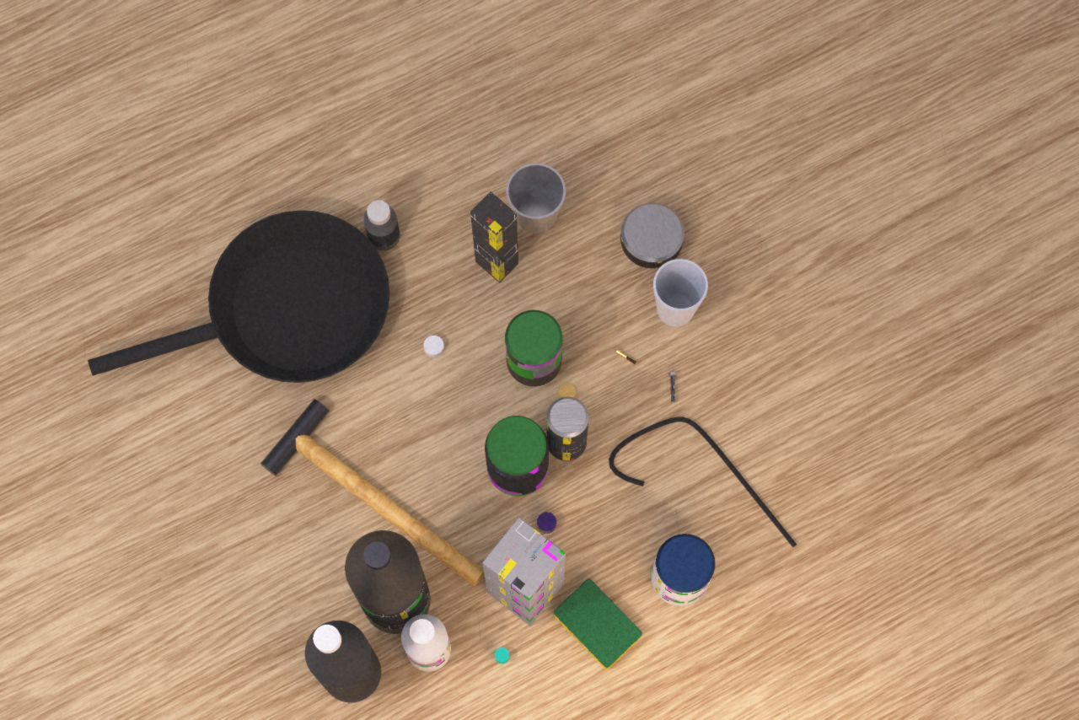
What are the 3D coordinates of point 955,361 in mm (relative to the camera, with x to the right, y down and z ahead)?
(554, 2, 2636)

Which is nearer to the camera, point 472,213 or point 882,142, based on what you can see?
point 472,213

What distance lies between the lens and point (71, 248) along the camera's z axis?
2684mm

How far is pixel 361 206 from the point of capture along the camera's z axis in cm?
270.0

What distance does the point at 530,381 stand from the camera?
2600mm

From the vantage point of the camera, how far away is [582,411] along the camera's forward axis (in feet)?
8.134

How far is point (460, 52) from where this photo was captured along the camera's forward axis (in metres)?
2.764

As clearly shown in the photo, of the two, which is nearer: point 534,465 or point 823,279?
point 534,465

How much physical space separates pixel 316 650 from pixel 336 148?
2.484ft

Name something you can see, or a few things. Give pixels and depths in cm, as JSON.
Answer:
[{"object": "can", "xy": [534, 347], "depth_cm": 252.8}, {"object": "cup", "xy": [679, 291], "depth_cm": 265.4}]

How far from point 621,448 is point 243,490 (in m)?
0.498

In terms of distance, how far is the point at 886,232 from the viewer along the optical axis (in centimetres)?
268.8

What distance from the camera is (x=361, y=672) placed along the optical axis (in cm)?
233.6

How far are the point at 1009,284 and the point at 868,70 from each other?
0.359 meters

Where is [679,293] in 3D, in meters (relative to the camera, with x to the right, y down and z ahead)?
(0.187, -0.089, 2.659)

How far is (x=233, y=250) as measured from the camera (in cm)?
264.4

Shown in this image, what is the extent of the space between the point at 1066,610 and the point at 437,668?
2.654 feet
